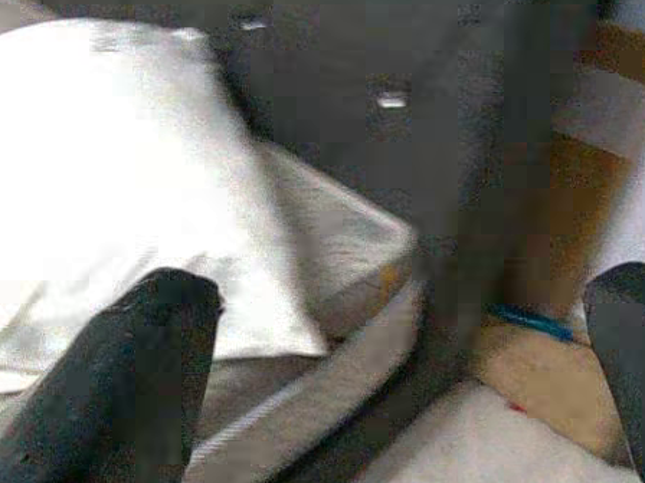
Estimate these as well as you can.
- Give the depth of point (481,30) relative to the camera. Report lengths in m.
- about 0.583 m
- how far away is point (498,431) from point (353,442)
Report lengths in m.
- about 0.317 m
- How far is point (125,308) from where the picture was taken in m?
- about 0.079 m
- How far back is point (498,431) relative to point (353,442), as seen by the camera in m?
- about 0.175 m
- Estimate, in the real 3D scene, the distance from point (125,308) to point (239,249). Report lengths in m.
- about 0.444 m
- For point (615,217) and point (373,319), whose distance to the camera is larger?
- point (615,217)
